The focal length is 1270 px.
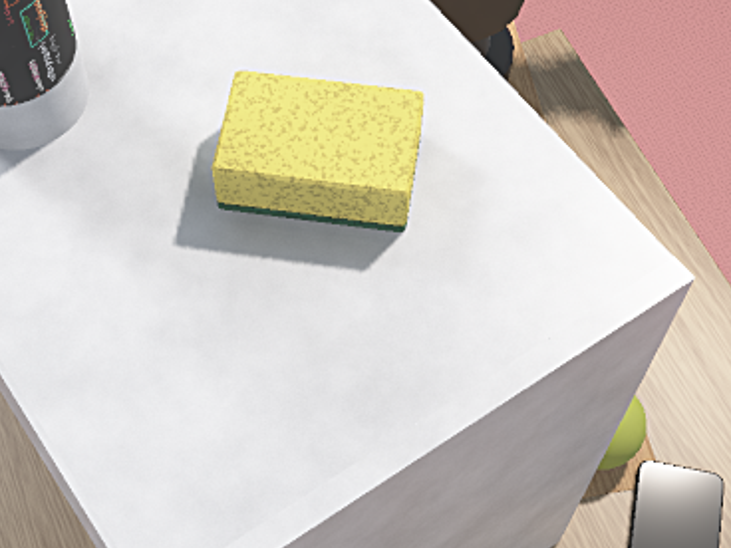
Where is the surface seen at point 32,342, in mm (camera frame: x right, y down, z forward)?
(-171, 35, 642)

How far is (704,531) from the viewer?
105.6 centimetres

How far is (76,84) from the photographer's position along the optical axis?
693mm

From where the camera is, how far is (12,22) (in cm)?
61.6

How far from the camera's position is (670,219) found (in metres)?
1.213

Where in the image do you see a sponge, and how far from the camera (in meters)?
(318, 149), 0.656 meters

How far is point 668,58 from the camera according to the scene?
2.403 meters

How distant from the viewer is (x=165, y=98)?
0.718 meters

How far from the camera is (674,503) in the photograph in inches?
42.01

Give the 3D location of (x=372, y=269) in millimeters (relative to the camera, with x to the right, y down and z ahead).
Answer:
(3, -3, 666)

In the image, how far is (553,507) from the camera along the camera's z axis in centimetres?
92.3
